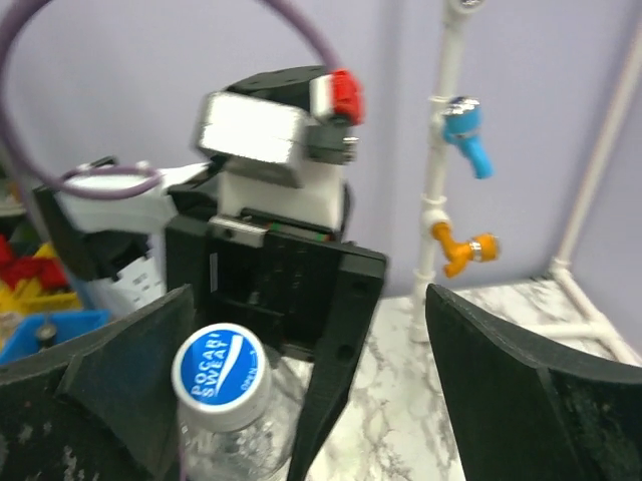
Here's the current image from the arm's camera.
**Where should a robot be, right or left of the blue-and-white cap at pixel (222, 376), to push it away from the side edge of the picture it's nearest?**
Left.

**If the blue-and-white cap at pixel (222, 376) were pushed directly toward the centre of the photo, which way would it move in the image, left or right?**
Right.

